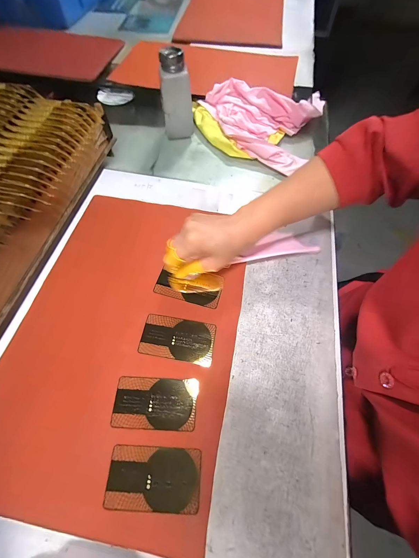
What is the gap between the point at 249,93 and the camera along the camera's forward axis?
0.489 meters

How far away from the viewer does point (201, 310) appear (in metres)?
0.304

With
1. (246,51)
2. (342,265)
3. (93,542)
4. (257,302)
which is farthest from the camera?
(342,265)

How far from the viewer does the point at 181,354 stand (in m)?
0.280

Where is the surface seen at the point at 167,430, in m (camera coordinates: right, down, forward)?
(-0.043, 0.152, 0.244)

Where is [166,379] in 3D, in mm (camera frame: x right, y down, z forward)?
(-48, 110, 266)

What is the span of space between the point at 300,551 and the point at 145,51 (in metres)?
0.928

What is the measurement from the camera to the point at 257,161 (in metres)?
0.455

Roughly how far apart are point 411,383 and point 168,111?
0.517 m

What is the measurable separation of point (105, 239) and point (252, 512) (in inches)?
15.16

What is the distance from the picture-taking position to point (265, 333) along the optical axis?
30.1cm

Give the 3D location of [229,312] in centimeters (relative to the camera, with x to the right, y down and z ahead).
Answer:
(2.5, 4.1, 30.0)

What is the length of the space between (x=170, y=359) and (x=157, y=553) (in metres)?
0.159

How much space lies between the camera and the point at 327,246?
0.360 meters

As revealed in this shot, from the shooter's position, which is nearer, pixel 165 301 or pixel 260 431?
pixel 260 431

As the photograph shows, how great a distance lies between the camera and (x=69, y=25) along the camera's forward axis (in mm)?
700

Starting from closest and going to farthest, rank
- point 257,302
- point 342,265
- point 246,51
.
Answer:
point 257,302 < point 246,51 < point 342,265

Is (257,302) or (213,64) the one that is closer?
(257,302)

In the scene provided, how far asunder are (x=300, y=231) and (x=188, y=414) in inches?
11.63

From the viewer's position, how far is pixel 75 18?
69.0 cm

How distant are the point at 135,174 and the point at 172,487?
44.2 cm

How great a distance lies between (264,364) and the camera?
28.4cm

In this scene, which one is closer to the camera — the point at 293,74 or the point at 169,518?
the point at 169,518
